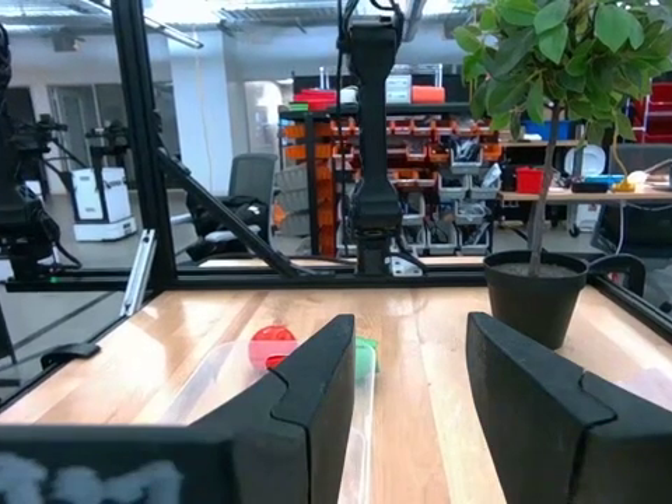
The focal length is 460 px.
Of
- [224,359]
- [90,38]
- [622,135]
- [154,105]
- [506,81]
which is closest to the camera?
[506,81]

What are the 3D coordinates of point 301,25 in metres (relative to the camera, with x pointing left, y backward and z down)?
(0.363, -4.889, -2.433)

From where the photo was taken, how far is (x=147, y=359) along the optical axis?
21.59 inches

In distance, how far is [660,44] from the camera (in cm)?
35.0

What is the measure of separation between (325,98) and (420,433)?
2.422 metres

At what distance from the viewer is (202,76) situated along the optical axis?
4.995 m

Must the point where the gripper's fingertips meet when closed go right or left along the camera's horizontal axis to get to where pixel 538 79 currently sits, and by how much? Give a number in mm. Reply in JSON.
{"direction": "right", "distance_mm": 167}

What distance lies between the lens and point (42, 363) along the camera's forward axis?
0.556 m

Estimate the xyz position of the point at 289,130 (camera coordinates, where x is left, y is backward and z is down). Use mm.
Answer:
(274, -2714, -719)

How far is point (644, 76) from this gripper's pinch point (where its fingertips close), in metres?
0.398

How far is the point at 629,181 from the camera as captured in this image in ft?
7.554

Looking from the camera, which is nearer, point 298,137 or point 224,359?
point 224,359

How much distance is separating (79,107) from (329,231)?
3669 millimetres

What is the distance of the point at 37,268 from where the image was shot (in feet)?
2.627

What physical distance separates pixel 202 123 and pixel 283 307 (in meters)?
4.859

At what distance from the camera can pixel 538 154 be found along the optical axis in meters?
3.320

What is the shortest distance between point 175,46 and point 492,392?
5.620 meters

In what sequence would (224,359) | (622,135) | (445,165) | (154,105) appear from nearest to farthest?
(622,135), (224,359), (154,105), (445,165)

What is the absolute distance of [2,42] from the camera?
0.690 meters

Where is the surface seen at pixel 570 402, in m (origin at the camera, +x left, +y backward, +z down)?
(-0.033, -0.060, 0.021)

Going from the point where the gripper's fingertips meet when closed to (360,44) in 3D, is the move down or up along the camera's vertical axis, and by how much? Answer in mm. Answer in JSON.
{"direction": "up", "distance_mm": 322}

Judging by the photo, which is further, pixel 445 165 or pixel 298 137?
pixel 298 137

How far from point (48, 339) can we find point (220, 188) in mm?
2924

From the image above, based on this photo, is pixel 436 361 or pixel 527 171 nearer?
pixel 436 361

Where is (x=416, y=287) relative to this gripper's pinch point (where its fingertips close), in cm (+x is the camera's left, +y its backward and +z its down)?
(-11.6, -63.5, 4.0)

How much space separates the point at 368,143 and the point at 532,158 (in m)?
2.940

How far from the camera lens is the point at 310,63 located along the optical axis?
4.970m
